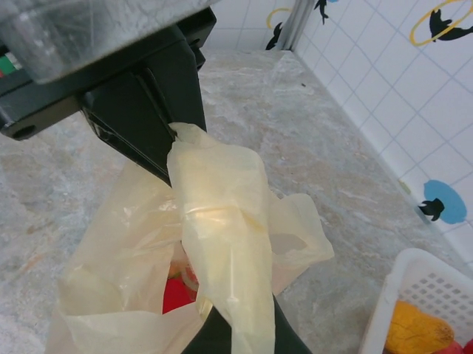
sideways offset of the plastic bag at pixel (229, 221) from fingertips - left: 0.5 centimetres
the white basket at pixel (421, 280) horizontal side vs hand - right
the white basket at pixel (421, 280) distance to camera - 36.0 centimetres
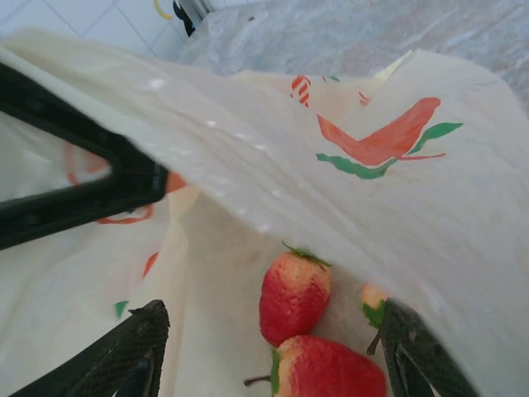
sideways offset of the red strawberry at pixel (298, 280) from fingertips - right: 1.9 centimetres
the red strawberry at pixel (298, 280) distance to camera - 23.3 centimetres
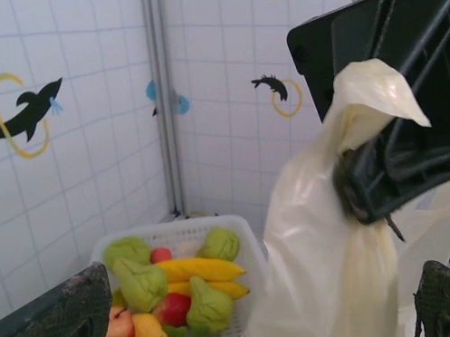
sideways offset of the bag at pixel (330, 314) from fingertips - right: 1.6 centimetres
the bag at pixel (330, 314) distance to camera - 8.3 centimetres
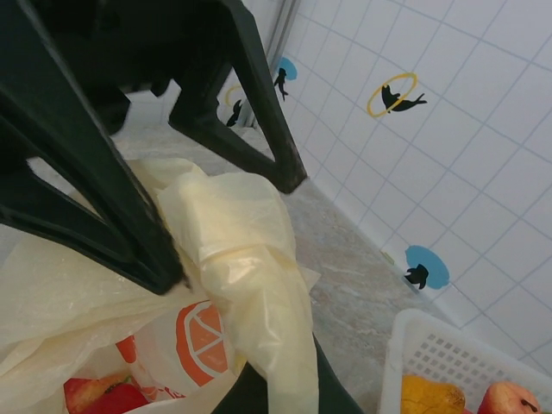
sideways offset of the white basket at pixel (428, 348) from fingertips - right: 16.7 centimetres
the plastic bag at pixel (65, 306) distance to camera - 11.6 centimetres
